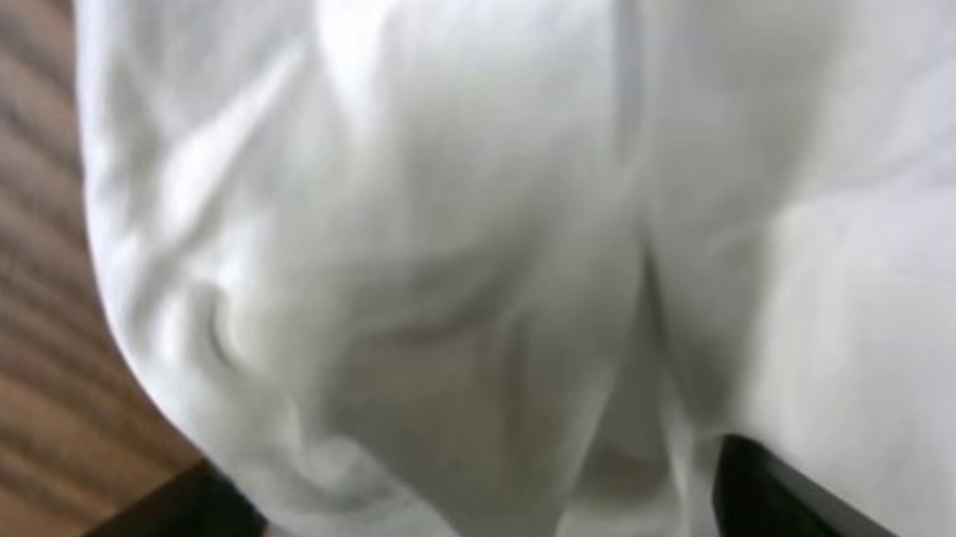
To bring the tool in line with the white garment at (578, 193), nudge it right.
Seen from the hand camera, aiming at the white garment calls for a shift up.
Ignoring sideways offset, the white garment is ahead of the fingertips along the gripper's axis by 1.0 cm.
